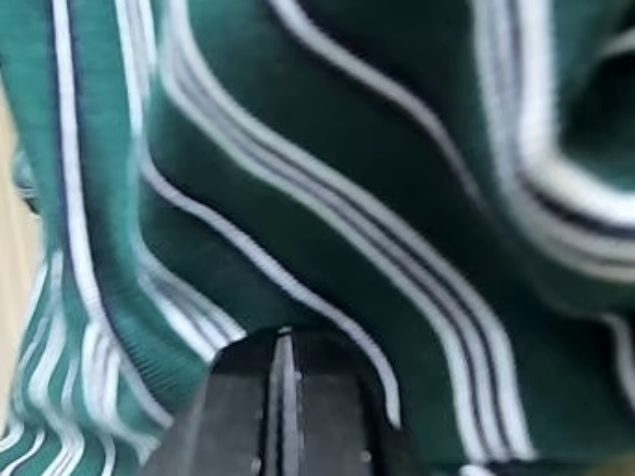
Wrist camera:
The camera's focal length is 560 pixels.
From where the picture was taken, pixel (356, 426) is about 6 centimetres away.
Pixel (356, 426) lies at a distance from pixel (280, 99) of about 4 centimetres.
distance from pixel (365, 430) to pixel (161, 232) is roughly 5 centimetres
